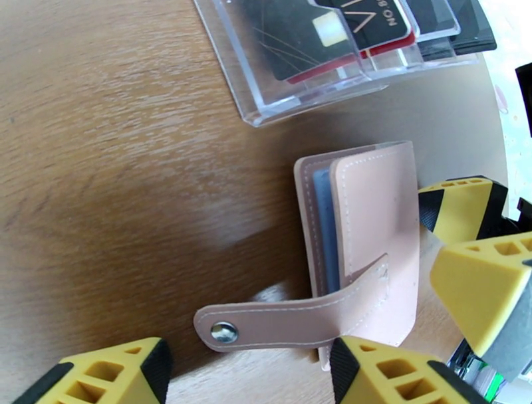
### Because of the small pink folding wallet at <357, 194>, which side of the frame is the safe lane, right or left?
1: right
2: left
2

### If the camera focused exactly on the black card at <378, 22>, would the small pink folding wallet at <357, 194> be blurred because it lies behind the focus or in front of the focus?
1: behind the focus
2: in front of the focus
1

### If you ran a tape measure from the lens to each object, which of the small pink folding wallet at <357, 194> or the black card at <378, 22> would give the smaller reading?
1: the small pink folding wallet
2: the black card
2

